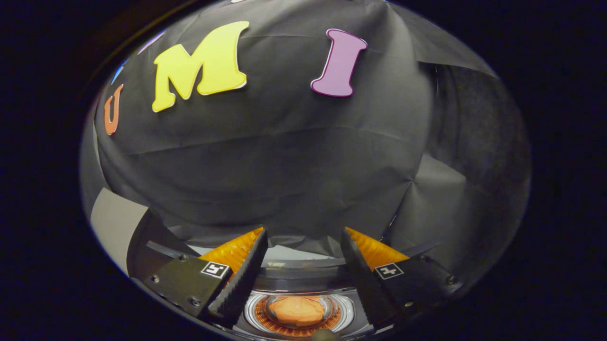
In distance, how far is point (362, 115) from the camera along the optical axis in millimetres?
424

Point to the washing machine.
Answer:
(303, 279)

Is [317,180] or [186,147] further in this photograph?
[317,180]

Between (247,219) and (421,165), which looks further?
(247,219)

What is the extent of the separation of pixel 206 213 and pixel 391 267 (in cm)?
82.3

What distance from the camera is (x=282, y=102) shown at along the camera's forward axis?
38.5cm

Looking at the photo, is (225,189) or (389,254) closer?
(389,254)

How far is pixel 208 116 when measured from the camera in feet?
1.173

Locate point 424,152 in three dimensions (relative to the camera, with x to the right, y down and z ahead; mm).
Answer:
(407, -79, 415)

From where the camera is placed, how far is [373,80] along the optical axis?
0.344 meters

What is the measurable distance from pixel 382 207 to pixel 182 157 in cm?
82.0

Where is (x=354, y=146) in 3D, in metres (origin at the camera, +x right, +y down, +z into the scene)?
(0.155, -0.100, 0.486)

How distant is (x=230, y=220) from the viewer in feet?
2.259

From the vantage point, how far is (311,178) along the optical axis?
58.7 cm

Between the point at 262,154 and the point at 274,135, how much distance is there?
0.084 meters

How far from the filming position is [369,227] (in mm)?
640

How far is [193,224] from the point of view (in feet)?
2.229

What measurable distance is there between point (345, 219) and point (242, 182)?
50.9cm
